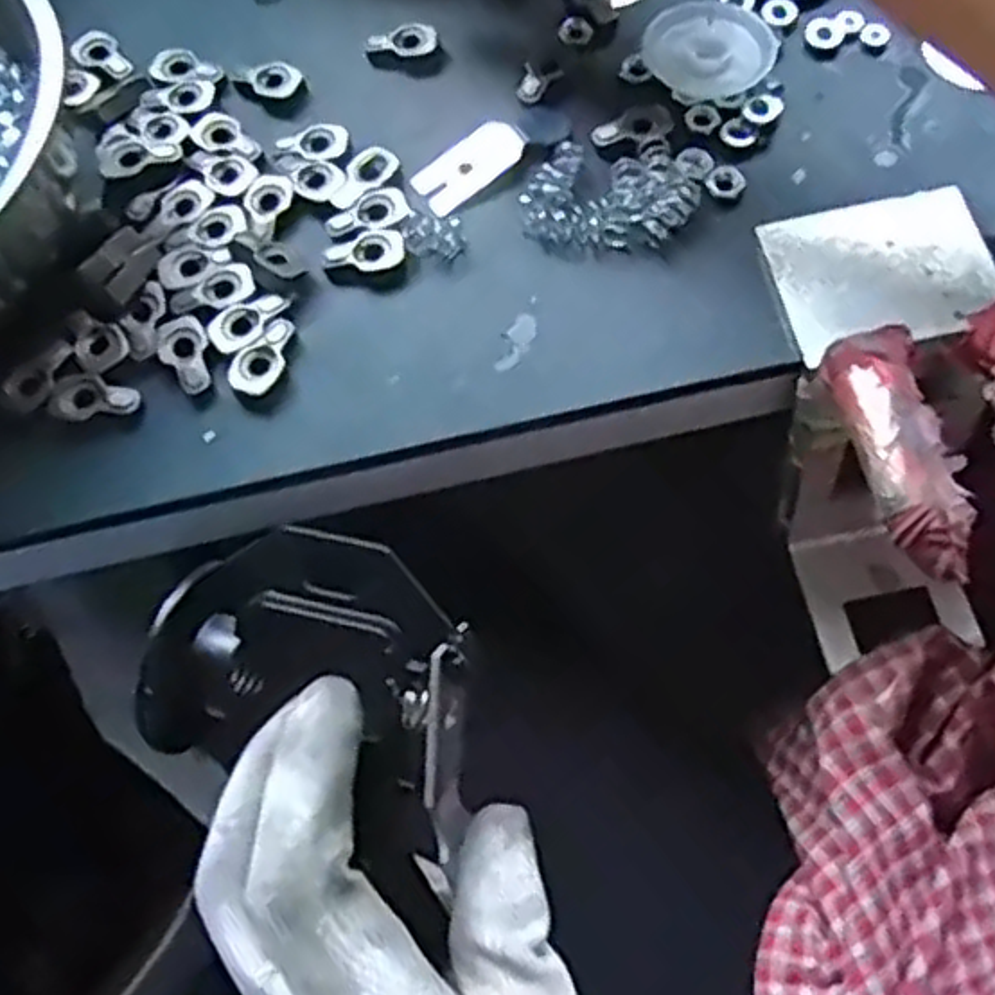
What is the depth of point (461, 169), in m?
0.401
